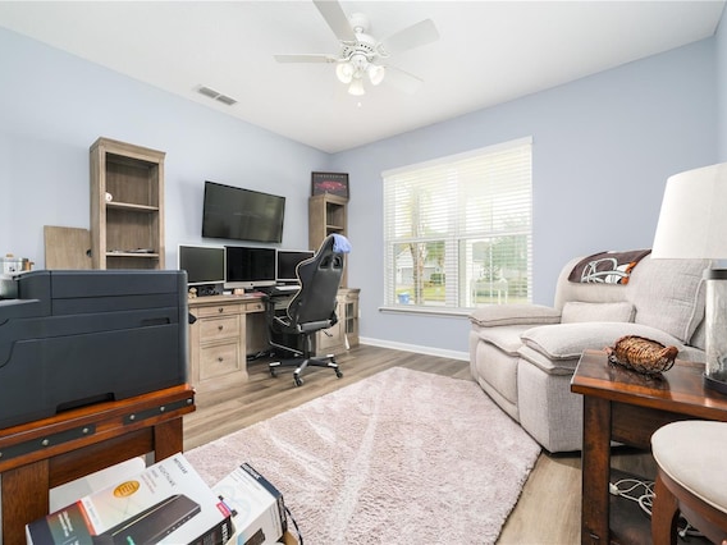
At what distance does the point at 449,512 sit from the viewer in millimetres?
1282

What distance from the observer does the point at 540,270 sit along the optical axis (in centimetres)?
313

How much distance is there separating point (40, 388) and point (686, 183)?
158 centimetres

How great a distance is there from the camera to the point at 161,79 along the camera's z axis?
3015mm

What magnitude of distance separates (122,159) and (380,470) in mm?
3076

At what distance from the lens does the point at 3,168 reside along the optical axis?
2.37 metres

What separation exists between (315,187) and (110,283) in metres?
3.99

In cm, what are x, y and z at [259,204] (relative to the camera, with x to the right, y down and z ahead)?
(-118, -78, 382)

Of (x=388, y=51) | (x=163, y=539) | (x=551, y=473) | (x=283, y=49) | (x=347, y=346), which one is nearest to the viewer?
(x=163, y=539)

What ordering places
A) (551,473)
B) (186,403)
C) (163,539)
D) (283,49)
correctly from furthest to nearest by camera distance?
(283,49)
(551,473)
(186,403)
(163,539)

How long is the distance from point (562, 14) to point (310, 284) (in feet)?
8.60

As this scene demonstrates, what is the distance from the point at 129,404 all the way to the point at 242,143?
365cm

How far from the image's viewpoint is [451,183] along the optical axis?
3.73 m

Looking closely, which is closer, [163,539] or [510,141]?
[163,539]

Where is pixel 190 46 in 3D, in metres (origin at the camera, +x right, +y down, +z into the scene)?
(-1.31, -1.71, 2.56)

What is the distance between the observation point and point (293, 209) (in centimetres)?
433

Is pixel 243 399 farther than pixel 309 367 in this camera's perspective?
No

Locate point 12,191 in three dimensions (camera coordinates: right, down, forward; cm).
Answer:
(-246, -57, 241)

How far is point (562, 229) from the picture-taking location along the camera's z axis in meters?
2.99

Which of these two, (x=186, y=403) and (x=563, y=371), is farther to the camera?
(x=563, y=371)

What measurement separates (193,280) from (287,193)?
5.64 ft

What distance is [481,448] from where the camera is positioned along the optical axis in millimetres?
1724

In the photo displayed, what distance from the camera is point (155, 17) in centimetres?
227
